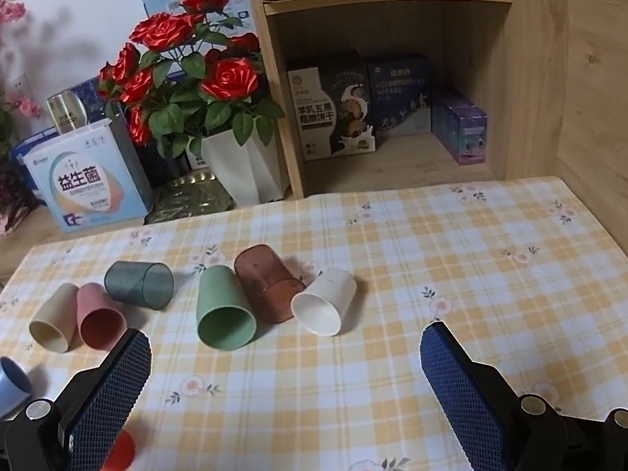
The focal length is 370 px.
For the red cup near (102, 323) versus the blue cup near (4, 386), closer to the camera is the blue cup.
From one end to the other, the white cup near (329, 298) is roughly 8.3 centimetres.
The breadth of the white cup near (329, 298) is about 5.8 centimetres.
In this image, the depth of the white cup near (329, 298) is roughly 40.6 centimetres.
